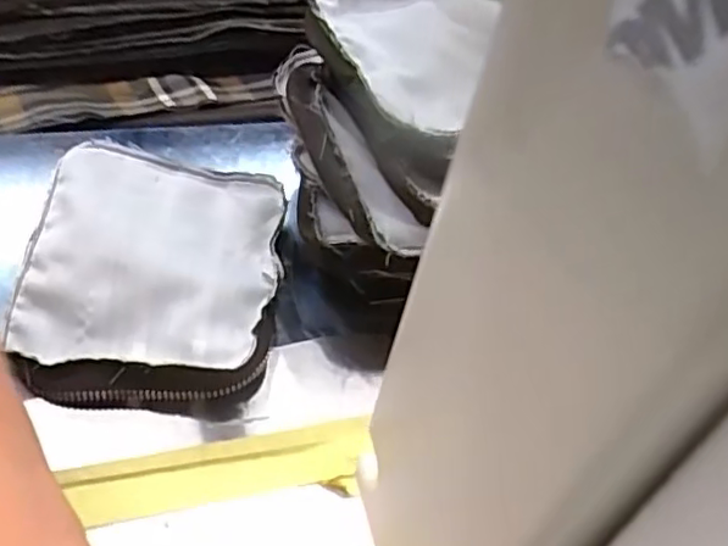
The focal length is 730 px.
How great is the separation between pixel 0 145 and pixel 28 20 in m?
0.11

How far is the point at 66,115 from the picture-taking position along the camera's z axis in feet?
1.39

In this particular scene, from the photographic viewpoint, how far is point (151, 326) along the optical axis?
1.004 ft

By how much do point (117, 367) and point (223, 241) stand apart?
83 mm

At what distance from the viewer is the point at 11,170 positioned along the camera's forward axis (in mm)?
390

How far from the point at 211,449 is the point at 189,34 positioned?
0.30 meters

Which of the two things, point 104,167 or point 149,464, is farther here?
point 104,167

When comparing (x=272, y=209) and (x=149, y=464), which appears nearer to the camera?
(x=149, y=464)

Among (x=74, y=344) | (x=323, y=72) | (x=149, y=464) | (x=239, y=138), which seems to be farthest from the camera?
(x=239, y=138)

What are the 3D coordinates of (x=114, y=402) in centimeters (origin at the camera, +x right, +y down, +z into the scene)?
(-10.1, 5.2, 29.2)

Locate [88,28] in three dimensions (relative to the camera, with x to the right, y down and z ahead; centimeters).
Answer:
(-17.5, -15.5, 45.9)

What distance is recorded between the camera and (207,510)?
27.8 cm

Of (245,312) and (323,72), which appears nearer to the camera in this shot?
(245,312)

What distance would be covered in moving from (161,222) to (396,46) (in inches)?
5.42

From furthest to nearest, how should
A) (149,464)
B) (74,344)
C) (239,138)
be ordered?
(239,138) > (74,344) > (149,464)

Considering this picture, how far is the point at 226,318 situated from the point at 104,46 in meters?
0.25

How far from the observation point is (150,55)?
0.47 metres

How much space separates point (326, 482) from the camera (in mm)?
285

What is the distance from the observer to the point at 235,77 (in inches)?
19.22

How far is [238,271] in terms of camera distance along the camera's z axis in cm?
33.0

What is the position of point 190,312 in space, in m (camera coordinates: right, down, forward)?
(-0.074, 0.017, 0.309)

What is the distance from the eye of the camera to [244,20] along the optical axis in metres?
0.48

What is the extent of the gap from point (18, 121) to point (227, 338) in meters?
0.21
